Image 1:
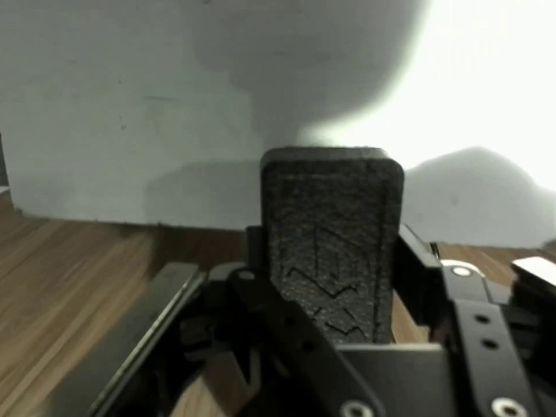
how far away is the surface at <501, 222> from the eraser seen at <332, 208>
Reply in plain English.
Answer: I'd say 115 millimeters.
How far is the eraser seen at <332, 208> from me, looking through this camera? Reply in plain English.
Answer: Its depth is about 166 millimeters.
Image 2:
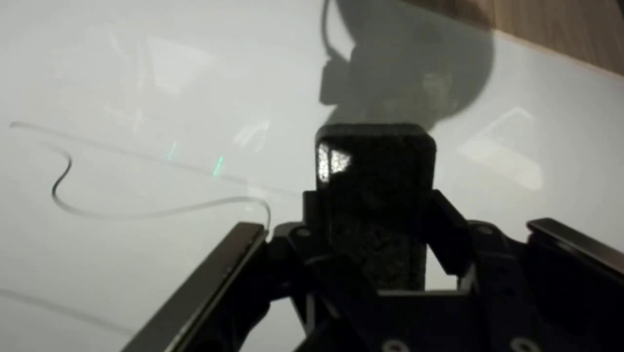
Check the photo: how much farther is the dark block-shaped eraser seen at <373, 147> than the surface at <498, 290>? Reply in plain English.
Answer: 64 millimeters, approximately.
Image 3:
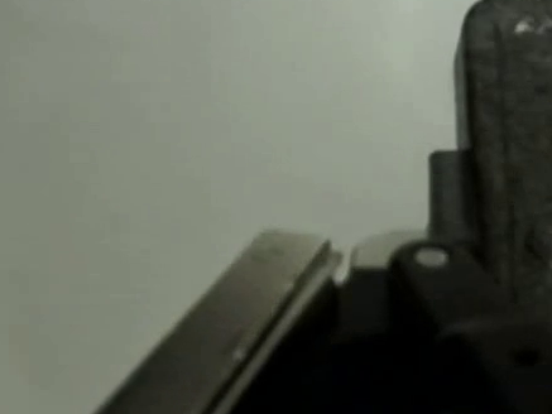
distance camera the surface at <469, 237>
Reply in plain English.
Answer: About 130 millimeters.
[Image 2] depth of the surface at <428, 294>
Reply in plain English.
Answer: It's 97 millimeters away.
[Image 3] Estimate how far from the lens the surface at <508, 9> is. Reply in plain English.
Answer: It's 160 millimeters away.
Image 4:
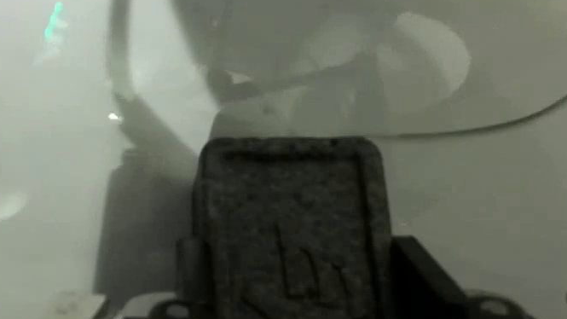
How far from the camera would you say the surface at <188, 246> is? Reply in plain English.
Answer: Maybe 150 millimeters.
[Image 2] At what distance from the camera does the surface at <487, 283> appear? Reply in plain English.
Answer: 92 millimeters or so.
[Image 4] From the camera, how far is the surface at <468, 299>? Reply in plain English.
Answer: Roughly 133 millimeters.
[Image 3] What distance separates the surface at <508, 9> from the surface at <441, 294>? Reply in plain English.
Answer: About 69 millimeters apart.
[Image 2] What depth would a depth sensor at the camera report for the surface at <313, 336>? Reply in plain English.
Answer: Depth: 83 millimeters.
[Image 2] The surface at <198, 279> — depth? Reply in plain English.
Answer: I'd say 97 millimeters.
